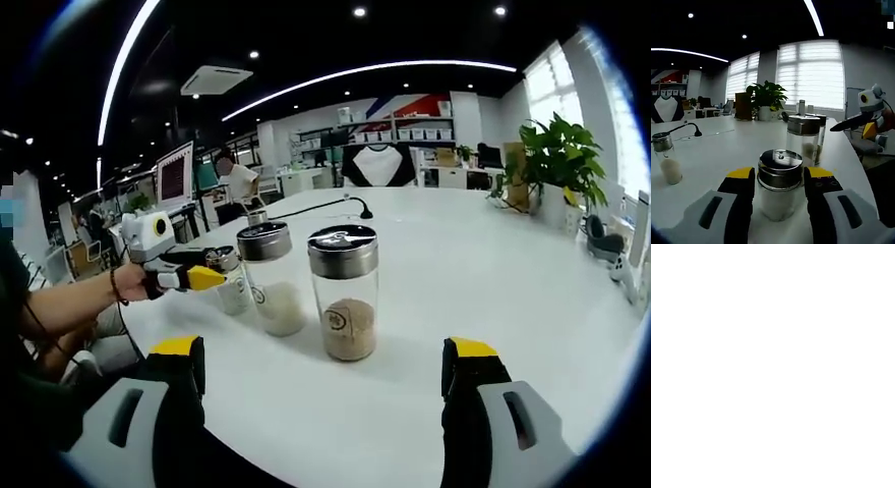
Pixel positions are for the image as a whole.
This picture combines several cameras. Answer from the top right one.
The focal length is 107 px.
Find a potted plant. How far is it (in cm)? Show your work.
Pixel: (765, 99)
Edges: (752, 105), (783, 94)
Apparent span = sqrt((783 - 752)^2 + (105 - 94)^2) = 33 px
Physical span ≈ 29.8 cm
Distance from the camera = focal length * physical span / apparent span = 107 * 29.8 / 33 = 96.6 cm
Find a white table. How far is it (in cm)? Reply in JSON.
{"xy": [716, 152], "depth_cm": 25.5}
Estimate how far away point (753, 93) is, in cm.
95.6
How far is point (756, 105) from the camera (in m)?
0.911
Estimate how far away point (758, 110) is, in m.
0.933
